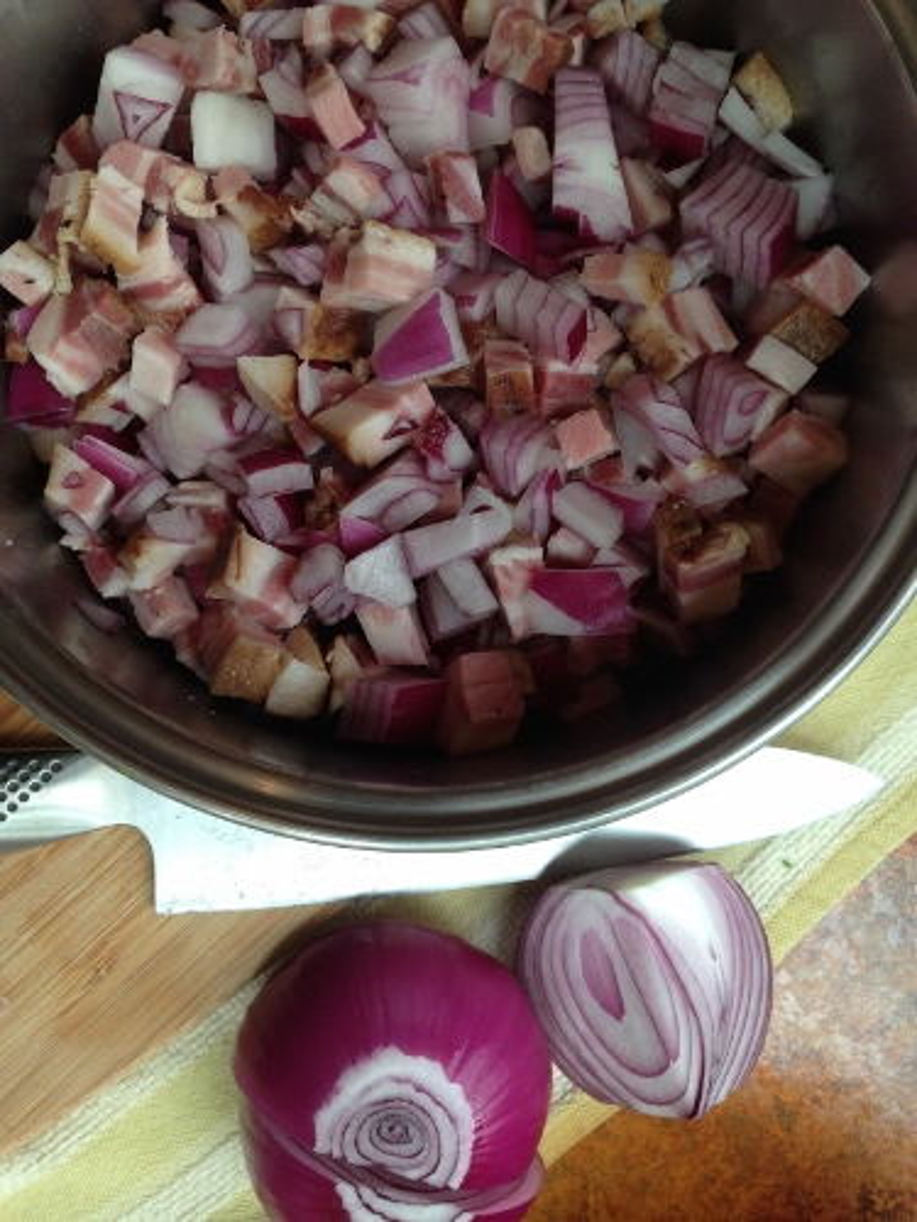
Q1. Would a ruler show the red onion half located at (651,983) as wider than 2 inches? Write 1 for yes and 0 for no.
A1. 1

